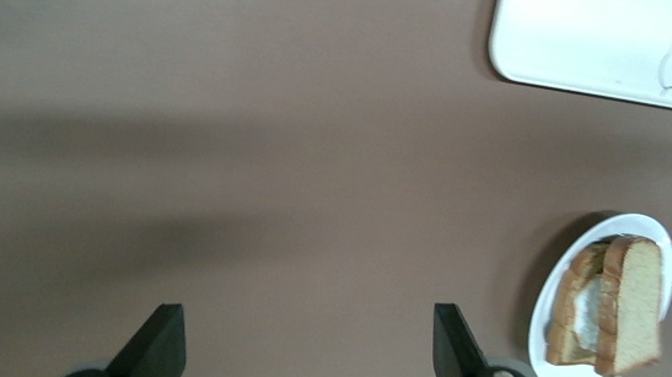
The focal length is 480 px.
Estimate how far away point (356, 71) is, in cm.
37.4
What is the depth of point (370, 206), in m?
0.407
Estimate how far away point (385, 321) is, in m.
0.442
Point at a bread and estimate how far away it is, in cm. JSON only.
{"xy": [632, 286], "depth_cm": 49.1}
